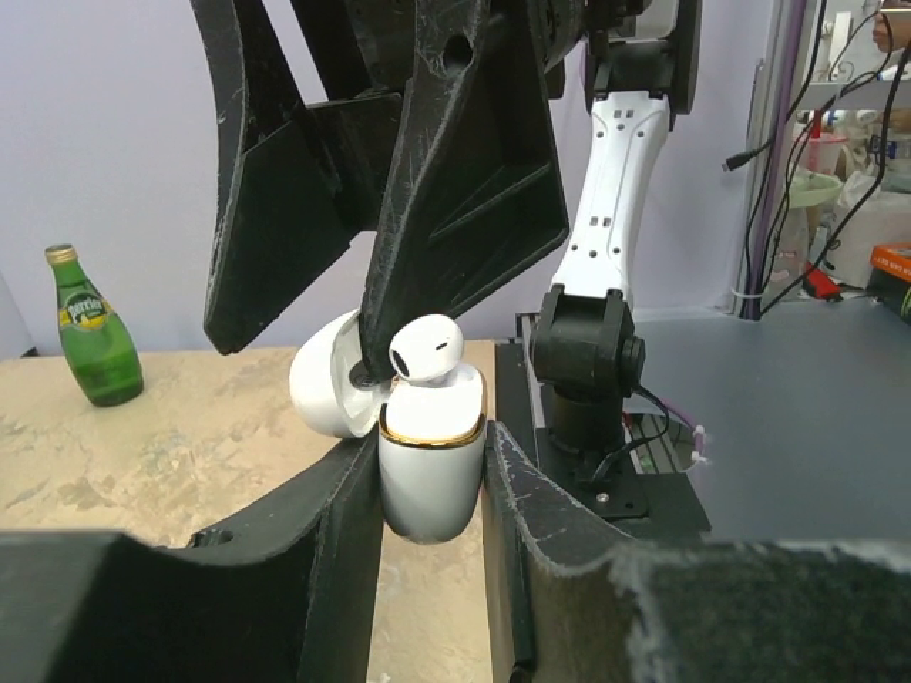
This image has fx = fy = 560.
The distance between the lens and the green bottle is 24.2 inches.
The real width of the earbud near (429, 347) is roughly 0.7 inches.
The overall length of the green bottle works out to 7.3 inches.
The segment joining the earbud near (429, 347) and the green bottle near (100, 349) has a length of 24.8 inches.
